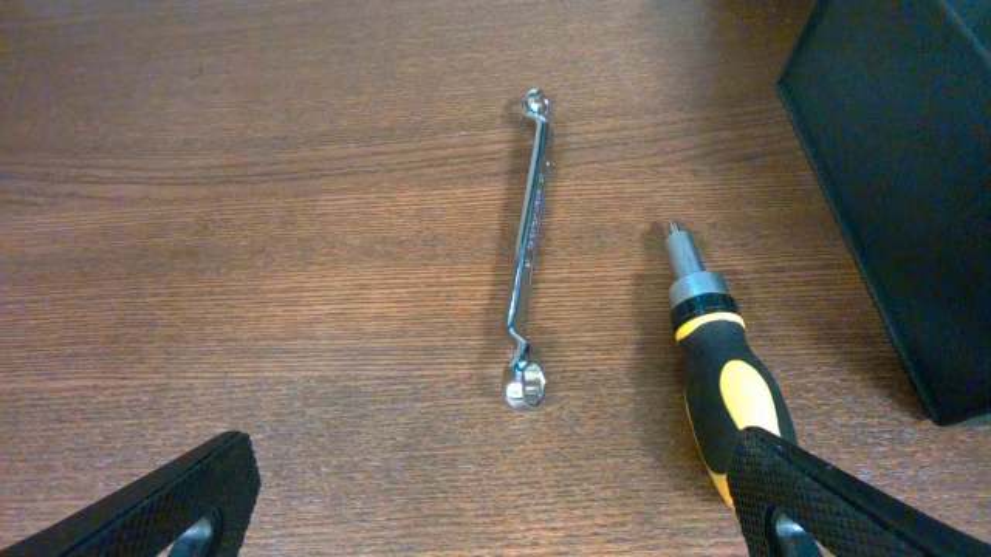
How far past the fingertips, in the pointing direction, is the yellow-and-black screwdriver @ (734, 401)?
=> 5.5 centimetres
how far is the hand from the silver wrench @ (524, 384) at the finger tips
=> 9.9 centimetres
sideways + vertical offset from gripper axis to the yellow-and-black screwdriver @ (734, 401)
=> right: 7.6 centimetres; down: 3.2 centimetres
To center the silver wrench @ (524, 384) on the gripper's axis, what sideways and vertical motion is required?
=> right: 1.1 centimetres; down: 4.9 centimetres
